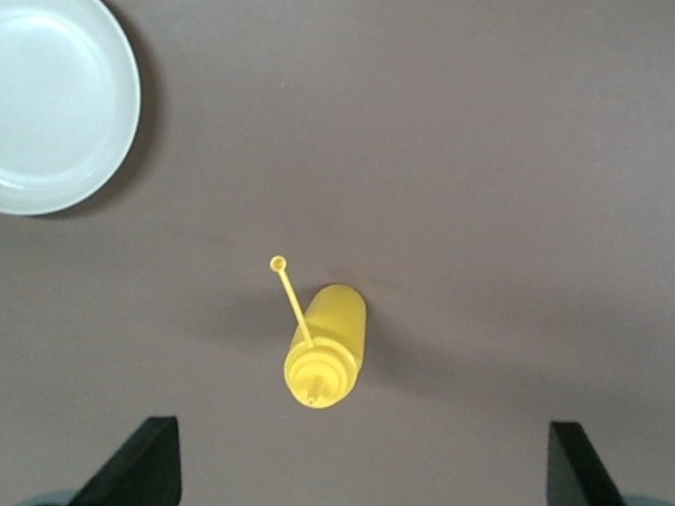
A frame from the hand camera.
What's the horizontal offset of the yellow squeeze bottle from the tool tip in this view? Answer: 0.041 m left
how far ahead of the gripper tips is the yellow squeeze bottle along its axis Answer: 0.235 m
